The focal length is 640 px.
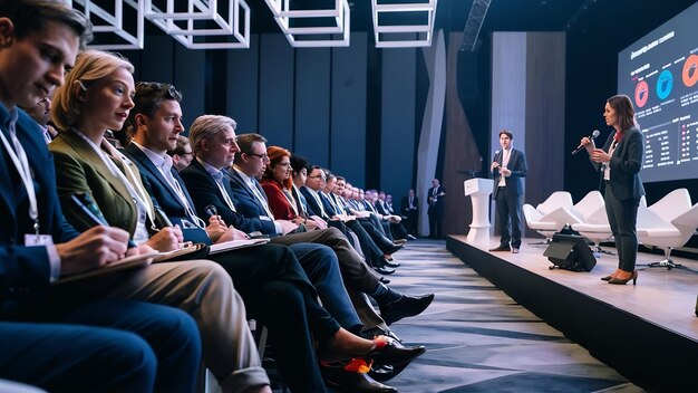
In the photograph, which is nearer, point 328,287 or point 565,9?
point 328,287

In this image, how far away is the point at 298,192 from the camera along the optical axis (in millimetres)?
4496

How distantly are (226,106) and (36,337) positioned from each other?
13706mm

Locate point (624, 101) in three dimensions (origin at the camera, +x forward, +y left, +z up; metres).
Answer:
(4.01, -1.74, 0.60)

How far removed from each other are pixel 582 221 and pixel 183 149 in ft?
20.7

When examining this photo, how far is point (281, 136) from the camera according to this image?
1417 centimetres

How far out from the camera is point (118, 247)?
1.06m

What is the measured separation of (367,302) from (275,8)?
4.90m

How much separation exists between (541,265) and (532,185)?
7.88 m

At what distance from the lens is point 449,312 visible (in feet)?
13.3

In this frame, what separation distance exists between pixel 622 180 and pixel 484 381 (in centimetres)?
211

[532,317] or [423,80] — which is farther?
[423,80]

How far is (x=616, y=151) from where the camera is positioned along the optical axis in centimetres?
399

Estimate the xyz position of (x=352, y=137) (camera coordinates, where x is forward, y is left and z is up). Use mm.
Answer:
(14180, -87, 1304)

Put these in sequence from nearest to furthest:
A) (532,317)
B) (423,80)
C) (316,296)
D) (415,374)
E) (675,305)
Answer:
(316,296) < (415,374) < (675,305) < (532,317) < (423,80)

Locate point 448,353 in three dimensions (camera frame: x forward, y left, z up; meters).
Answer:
(2.87, -0.45, -0.71)

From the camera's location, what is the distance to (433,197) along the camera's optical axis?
13383 millimetres

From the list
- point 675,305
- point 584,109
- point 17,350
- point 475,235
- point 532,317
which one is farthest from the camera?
point 584,109

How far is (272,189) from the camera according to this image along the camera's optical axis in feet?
12.3

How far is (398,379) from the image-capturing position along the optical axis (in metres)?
2.44

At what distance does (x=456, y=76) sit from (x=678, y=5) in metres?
5.92

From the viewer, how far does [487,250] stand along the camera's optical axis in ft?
22.0

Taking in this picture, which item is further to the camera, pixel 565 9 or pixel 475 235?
pixel 565 9
